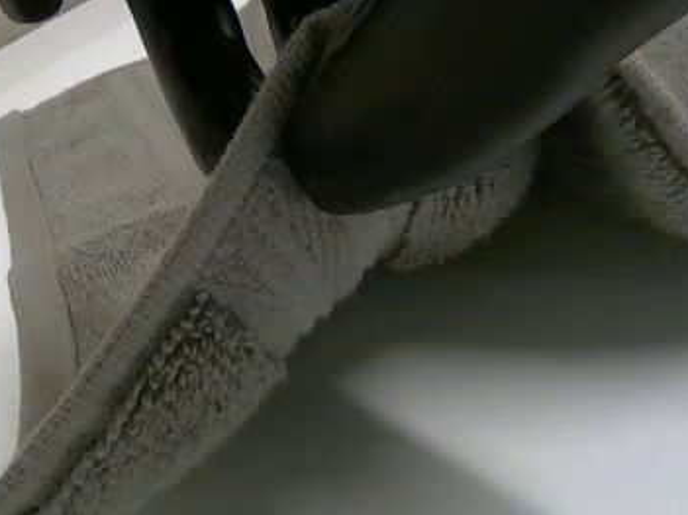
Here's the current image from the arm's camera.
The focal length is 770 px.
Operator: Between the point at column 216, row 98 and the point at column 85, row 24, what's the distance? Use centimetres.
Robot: 57.3cm
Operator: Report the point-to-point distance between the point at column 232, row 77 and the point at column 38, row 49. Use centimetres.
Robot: 56.4cm
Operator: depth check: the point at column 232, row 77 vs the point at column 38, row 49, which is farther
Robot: the point at column 38, row 49
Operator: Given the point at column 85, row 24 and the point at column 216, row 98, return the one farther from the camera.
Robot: the point at column 85, row 24
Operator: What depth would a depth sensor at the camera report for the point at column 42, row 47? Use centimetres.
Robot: 62.8cm
